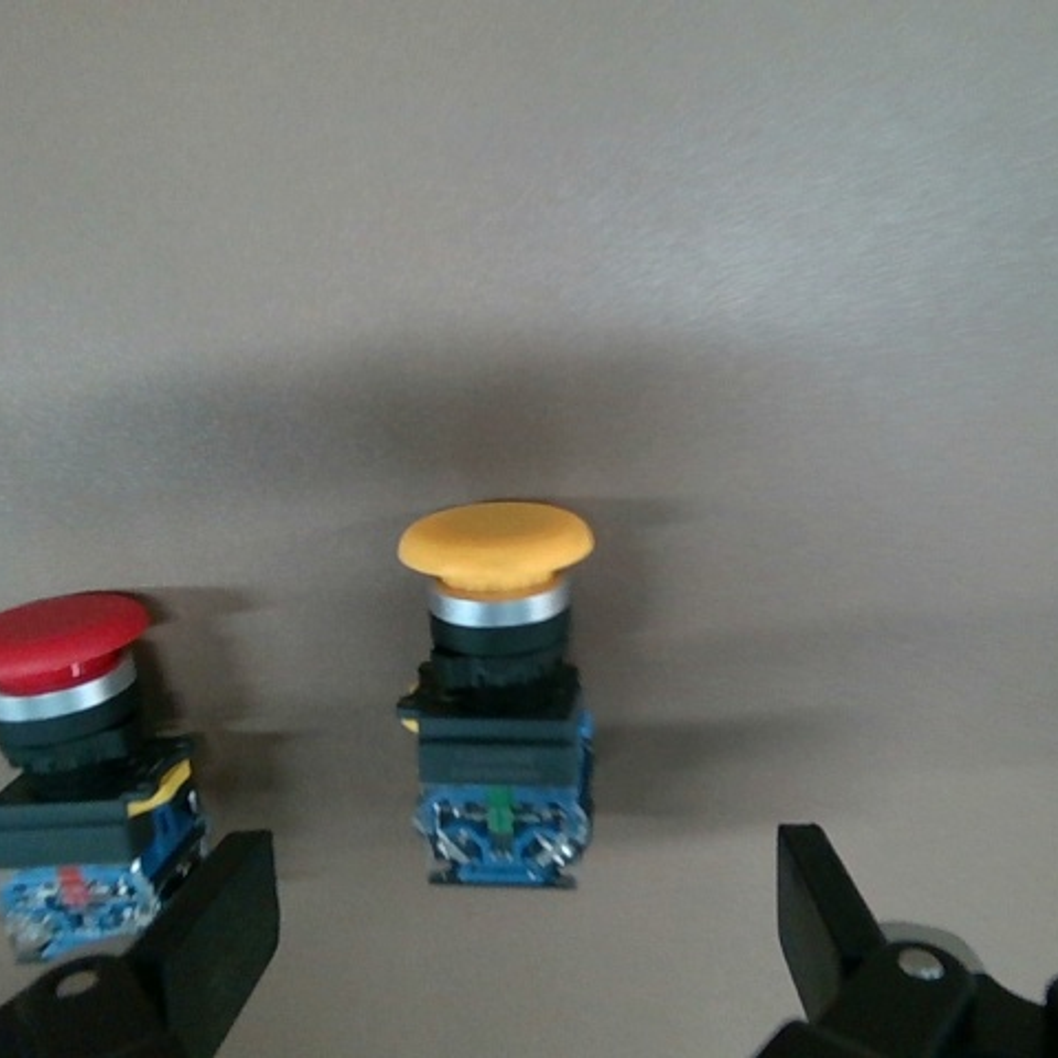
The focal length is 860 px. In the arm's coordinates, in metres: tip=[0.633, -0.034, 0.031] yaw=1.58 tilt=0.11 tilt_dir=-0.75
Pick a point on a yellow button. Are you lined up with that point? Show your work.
Yellow button: at (501, 554)
Going straight down, the gripper lands at: (535, 804)
Error right in the picture ≈ -0.006 m
Error up in the picture ≈ 0.054 m
Picture right, in the arm's axes = (cos(yaw), sin(yaw)) = (cos(1.58), sin(1.58)) = (-0.009, 1.000)
Picture up, in the arm's axes = (-sin(yaw), cos(yaw)) = (-1.000, -0.009)
Move = error right × picture right + error up × picture up = -0.006 × (-0.009, 1.000) + 0.054 × (-1.000, -0.009) = (-0.054, -0.006) m
Goal = tip + move = (0.633, -0.034) + (-0.054, -0.006) = (0.579, -0.040) m
Length of the move = √((-0.054)² + (-0.006)²) = 0.054 m
Lined up (within 0.02 m)? 0.054 ≥ 0.02, so no
